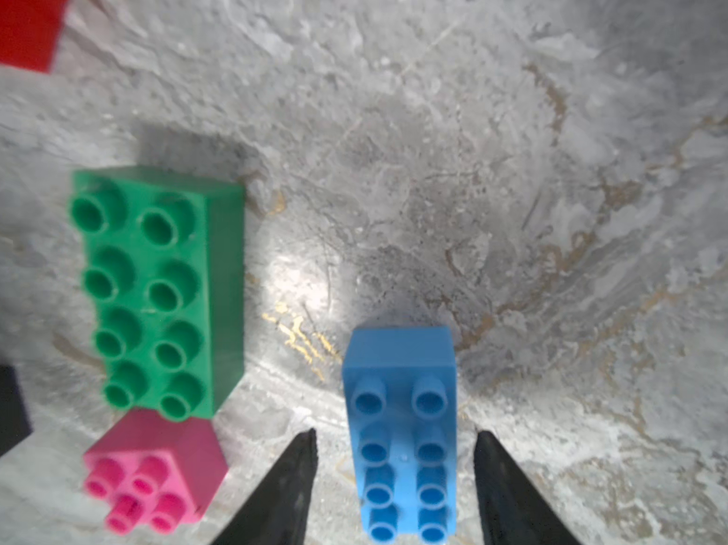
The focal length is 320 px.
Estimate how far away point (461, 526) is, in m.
0.133
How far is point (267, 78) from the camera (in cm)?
8.2
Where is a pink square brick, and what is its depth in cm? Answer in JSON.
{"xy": [154, 468], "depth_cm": 10.1}
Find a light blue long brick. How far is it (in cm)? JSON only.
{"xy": [401, 463], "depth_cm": 9.1}
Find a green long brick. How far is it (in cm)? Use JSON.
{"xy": [154, 289], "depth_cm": 7.9}
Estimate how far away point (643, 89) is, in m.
0.080
